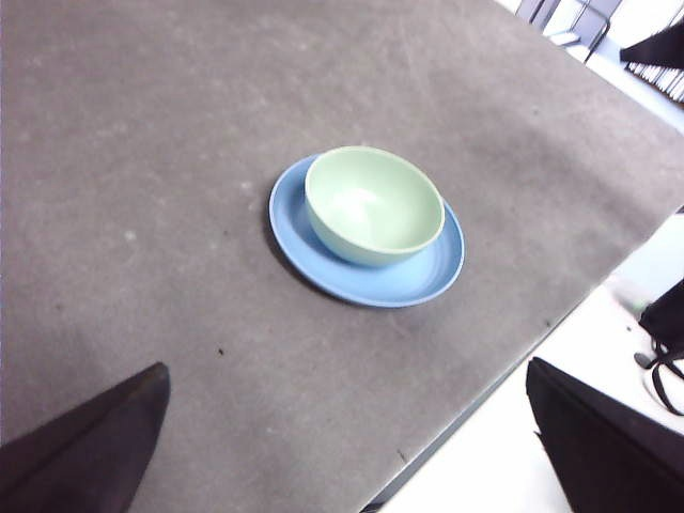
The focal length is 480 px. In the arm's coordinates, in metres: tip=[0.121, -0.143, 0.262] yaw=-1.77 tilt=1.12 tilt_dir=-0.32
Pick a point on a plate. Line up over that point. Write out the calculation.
Plate: at (422, 278)
Spot straight below the gripper: below the image
Gap right in the image: about 0.128 m
Gap up in the image: about 0.244 m
Image right, in the arm's axes = (cos(yaw), sin(yaw)) = (cos(-1.77), sin(-1.77)) = (-0.198, -0.980)
Image up, in the arm's axes = (-sin(yaw), cos(yaw)) = (0.980, -0.198)
Move = gap right * image right + gap up * image up = 0.128 * (-0.198, -0.980) + 0.244 * (0.980, -0.198) = (0.214, -0.174) m
Target = tip + move = (0.121, -0.143) + (0.214, -0.174) = (0.335, -0.317) m
Distance to move = sqrt(0.214^2 + (-0.174)^2) = 0.276 m
Lined up already (within 0.02 m)? 0.276 >= 0.02, so no
